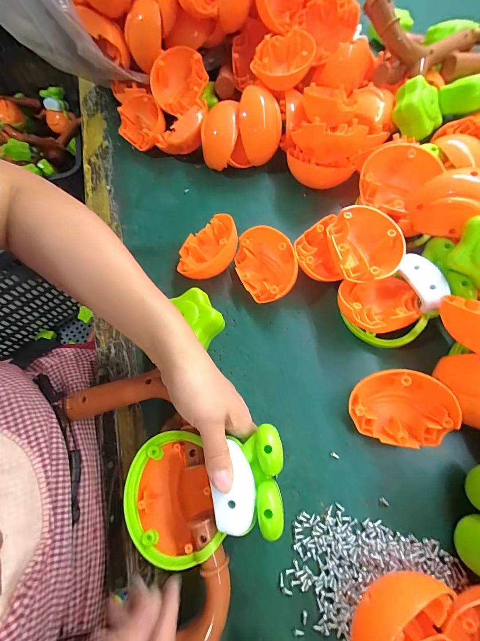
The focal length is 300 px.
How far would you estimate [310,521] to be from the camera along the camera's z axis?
27.7 centimetres

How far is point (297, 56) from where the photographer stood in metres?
0.431

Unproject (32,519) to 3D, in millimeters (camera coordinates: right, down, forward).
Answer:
(-148, 142, 217)

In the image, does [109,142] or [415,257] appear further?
[109,142]

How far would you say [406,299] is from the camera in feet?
1.059

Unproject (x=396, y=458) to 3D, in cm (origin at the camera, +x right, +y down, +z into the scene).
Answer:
(15.4, 13.5, 29.7)

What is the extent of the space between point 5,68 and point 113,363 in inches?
51.70

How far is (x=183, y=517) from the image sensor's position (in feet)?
0.876

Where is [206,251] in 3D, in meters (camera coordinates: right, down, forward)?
(-0.045, -0.092, 0.403)

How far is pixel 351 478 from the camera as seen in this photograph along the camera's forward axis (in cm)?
29.0

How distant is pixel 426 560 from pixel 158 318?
306 millimetres

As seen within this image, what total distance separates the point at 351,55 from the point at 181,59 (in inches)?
9.38

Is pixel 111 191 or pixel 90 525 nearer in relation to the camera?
pixel 90 525

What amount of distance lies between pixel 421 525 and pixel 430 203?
310 mm

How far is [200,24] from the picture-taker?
0.448 metres

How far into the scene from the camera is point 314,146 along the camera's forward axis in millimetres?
369

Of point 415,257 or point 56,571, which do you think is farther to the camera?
point 415,257

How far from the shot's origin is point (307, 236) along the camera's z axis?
0.357 meters

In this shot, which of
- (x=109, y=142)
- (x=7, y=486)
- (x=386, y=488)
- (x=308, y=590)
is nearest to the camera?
(x=7, y=486)

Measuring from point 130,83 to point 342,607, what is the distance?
2.234 ft

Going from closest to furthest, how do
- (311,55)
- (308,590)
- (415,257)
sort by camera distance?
1. (308,590)
2. (415,257)
3. (311,55)

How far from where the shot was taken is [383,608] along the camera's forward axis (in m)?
0.213

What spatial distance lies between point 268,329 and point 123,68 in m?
0.431
